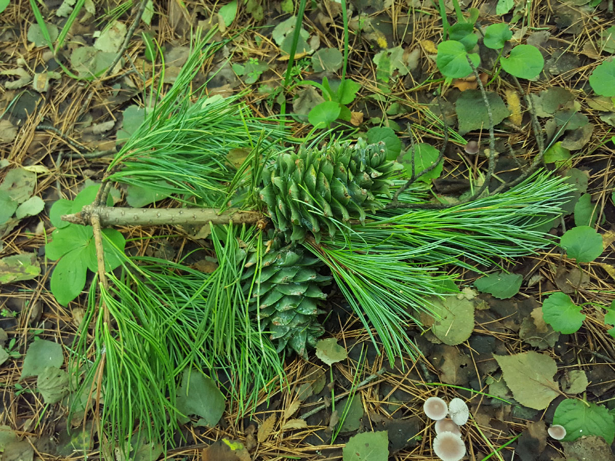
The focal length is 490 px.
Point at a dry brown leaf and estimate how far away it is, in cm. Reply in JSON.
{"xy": [514, 107], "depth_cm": 55.2}
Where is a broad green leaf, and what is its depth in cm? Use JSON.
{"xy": [530, 378], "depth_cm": 48.0}
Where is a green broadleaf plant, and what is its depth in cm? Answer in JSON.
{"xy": [78, 248], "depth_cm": 52.5}
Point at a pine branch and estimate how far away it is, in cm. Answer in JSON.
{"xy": [161, 215], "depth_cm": 48.3}
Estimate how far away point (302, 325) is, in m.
0.49
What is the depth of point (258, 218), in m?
0.49
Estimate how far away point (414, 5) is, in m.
0.60
